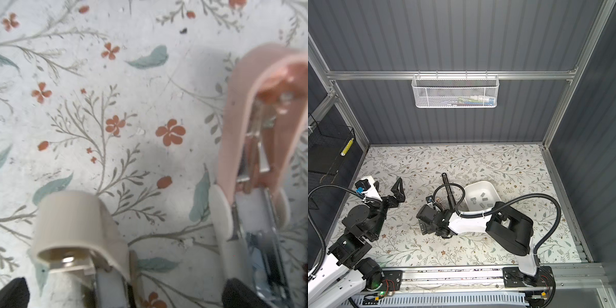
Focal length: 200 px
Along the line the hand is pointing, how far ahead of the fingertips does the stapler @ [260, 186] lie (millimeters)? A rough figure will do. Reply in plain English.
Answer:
About 19 mm along the axis.
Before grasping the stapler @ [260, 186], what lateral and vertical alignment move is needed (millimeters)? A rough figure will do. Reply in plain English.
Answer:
Slide 63 mm right and 41 mm up.
